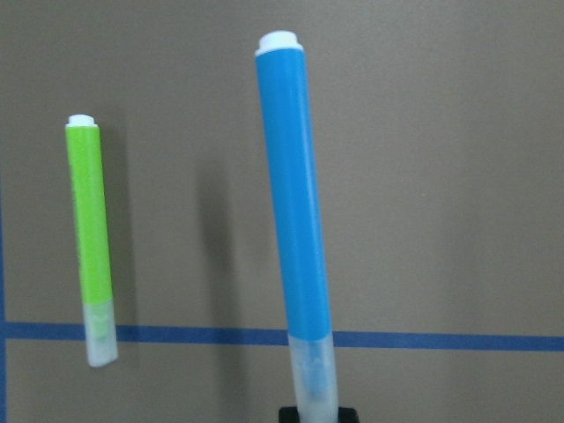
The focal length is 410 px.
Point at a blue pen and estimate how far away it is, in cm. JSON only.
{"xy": [280, 57], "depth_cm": 11.3}
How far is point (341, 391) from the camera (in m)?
0.248
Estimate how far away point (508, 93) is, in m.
0.229
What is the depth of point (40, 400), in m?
0.234
